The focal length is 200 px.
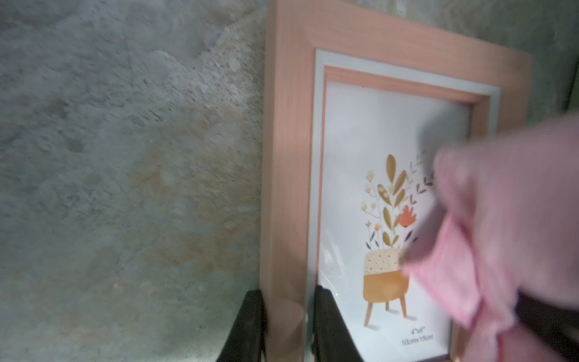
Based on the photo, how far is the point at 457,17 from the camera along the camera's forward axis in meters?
0.111

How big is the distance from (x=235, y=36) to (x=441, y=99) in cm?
10.6

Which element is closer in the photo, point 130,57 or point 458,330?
point 130,57

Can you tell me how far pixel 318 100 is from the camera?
83 mm

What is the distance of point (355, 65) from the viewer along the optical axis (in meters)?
0.086

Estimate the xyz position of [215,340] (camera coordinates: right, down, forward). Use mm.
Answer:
(-33, 69, 95)

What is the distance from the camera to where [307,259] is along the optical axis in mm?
85

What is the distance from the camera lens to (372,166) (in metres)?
0.101

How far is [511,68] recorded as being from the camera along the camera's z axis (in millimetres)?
102

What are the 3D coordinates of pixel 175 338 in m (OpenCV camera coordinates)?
(-0.050, 0.065, 0.091)

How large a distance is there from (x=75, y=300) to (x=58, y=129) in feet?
0.207

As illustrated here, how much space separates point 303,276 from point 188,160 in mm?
67

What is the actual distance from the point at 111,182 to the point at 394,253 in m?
0.136

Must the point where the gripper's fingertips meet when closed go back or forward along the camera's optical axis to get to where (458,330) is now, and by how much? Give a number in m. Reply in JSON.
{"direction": "forward", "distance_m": 0.024}

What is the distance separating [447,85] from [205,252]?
13.2cm

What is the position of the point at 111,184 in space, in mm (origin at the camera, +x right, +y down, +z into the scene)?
(-70, 0, 81)

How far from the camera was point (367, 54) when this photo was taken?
0.280ft

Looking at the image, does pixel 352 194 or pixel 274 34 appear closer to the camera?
pixel 274 34

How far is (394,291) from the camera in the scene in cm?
11.2

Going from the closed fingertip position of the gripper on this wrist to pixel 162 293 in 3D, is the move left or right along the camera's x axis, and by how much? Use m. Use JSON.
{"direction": "left", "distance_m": 0.054}

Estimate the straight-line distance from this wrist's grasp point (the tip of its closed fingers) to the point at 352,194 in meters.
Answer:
0.056

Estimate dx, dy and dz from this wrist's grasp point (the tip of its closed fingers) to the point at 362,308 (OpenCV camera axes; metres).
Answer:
(0.041, 0.012, 0.013)

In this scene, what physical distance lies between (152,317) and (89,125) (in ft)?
0.257

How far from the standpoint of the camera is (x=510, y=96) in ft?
0.340
